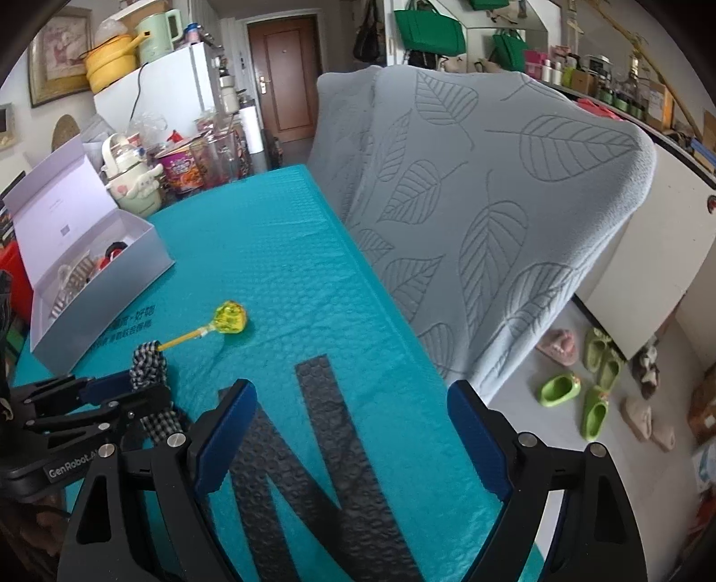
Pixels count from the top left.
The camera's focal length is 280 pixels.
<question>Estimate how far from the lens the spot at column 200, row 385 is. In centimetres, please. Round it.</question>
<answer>18 centimetres</answer>
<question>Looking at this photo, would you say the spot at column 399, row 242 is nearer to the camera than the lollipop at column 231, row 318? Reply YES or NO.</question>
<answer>NO</answer>
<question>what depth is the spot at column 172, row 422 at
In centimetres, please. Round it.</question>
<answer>15 centimetres</answer>
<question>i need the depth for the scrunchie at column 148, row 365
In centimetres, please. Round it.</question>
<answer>16 centimetres</answer>
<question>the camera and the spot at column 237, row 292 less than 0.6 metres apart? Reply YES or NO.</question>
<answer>YES</answer>
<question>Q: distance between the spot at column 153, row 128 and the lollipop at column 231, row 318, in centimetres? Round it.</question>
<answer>82 centimetres</answer>
